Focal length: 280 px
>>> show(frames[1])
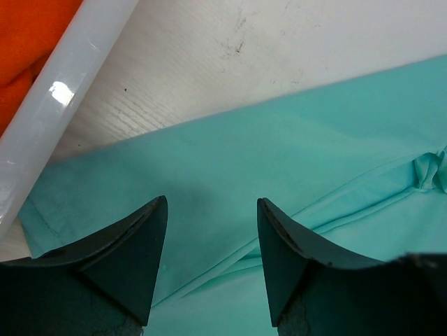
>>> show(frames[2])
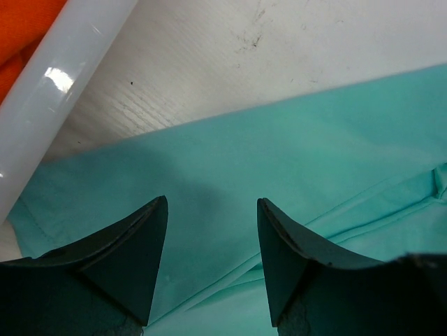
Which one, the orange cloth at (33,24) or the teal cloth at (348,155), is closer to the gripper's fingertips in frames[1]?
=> orange cloth
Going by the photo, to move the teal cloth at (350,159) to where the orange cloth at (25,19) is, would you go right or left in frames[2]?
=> left
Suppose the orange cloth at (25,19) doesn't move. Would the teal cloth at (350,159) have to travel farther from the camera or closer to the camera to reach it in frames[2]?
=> closer
